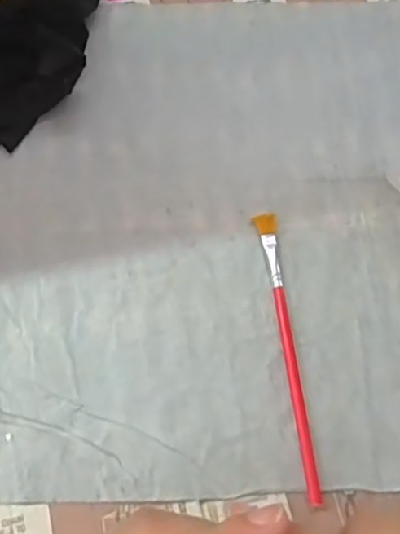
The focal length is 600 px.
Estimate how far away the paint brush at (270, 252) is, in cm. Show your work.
Edges: (263, 213), (311, 505)
Physical size across the view ≈ 16.0 cm
Size in pixels = sqrt((311 - 263)^2 + (505 - 213)^2) = 296 px
Distance = focal length * physical size / size in pixels = 600 * 16.0 / 296 = 32.4 cm
